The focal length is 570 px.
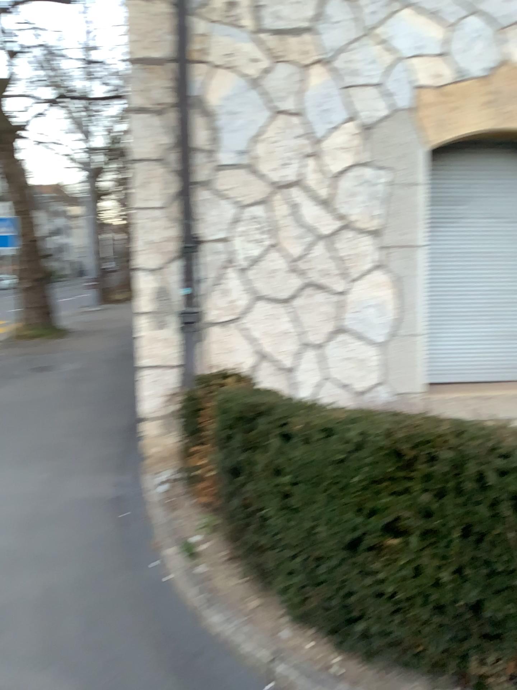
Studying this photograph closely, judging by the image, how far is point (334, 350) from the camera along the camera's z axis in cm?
425

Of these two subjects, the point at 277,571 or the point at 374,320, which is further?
the point at 374,320

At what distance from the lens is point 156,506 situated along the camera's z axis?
3.44 metres

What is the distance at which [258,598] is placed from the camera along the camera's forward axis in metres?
2.39

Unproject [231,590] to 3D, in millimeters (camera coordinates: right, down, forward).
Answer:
(-114, 1114, 2508)

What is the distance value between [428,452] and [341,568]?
0.50 m

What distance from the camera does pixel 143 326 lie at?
398cm

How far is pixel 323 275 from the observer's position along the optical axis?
4203 mm

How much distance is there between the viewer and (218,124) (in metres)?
4.00

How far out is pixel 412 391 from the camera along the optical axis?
4430mm

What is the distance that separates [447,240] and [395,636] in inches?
139

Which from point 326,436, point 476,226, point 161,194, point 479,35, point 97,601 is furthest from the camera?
point 476,226

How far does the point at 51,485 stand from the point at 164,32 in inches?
129

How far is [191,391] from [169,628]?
1271 millimetres

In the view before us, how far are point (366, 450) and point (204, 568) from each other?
1.22 m

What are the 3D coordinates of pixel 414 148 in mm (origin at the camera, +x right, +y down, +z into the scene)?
(1230, -1477, 4445)

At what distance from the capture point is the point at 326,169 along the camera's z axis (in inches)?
163

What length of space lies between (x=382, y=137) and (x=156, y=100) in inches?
65.3

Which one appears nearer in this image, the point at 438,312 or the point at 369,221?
the point at 369,221

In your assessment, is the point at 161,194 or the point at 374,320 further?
the point at 374,320

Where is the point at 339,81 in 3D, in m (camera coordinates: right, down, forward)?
(0.59, -1.85, 4.10)

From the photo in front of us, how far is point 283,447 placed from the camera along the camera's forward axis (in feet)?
7.09

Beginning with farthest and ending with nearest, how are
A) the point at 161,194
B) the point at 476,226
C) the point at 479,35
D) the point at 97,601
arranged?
1. the point at 476,226
2. the point at 479,35
3. the point at 161,194
4. the point at 97,601
